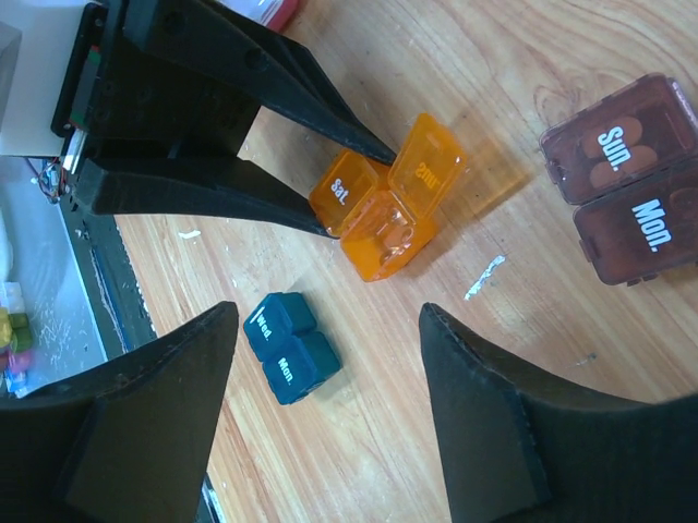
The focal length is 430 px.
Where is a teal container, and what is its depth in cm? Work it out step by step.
Location: (290, 350)
Endpoints: (262, 300), (314, 388)
Size in pixels = sqrt((314 - 262)^2 + (388 - 300)^2) = 102 px
Actual size ≈ 5.9 cm
Distance = focal length * actual size / size in pixels = 430 * 5.9 / 102 = 24.9 cm
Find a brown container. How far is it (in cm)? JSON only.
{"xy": [627, 184], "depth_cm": 13.0}
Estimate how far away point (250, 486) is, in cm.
31.0
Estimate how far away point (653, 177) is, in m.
0.125
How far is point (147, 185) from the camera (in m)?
0.170
